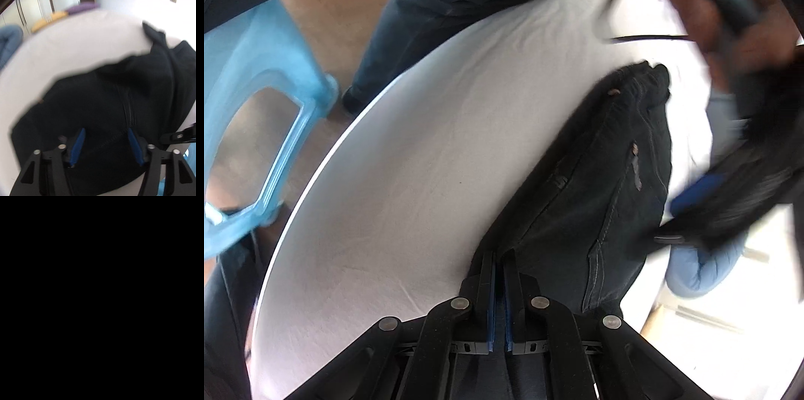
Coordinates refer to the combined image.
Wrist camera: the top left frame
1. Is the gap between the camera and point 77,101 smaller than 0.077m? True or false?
false
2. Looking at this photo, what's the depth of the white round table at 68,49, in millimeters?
271
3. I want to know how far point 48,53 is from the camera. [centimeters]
28.6
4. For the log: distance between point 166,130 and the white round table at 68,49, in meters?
0.347
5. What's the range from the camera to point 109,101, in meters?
0.142
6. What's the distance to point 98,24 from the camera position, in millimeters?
363
